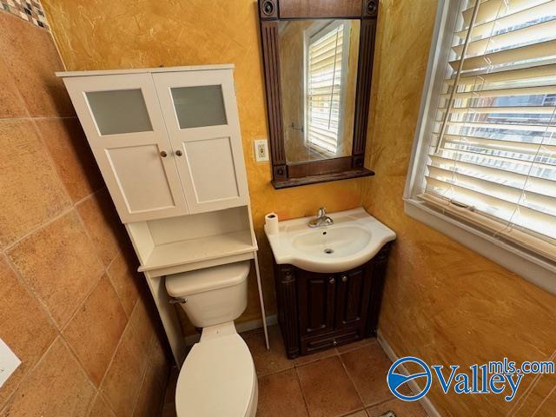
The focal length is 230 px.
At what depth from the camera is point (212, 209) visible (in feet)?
3.57

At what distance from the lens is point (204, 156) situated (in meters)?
0.99

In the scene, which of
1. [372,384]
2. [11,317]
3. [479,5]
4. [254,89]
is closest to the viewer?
[11,317]

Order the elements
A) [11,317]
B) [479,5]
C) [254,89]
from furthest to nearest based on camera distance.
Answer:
[254,89] → [479,5] → [11,317]

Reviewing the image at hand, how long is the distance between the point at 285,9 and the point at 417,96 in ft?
2.31

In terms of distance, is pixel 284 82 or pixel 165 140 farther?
pixel 284 82

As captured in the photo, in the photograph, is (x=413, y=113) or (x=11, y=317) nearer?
(x=11, y=317)

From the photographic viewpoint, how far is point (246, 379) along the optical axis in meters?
1.00

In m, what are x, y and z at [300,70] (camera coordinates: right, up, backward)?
(0.11, 0.69, -1.14)

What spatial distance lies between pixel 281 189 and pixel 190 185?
0.53 meters

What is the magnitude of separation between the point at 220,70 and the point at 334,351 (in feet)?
5.64

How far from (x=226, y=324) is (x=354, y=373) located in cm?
84

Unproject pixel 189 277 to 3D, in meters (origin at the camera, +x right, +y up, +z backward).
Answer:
(-0.48, -0.38, -1.23)

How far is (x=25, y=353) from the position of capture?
23.5 inches

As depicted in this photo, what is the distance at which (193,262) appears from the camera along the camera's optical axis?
117 centimetres

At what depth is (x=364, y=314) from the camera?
1.44 meters

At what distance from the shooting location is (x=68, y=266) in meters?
0.78

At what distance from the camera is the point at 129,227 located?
1053mm

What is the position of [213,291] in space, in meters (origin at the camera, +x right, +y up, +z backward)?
(-0.35, -0.45, -1.22)

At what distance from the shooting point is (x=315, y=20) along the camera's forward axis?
3.55 feet

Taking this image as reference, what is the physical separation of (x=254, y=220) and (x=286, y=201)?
0.23 m

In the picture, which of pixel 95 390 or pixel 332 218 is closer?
pixel 95 390

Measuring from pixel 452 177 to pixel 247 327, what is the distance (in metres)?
1.59
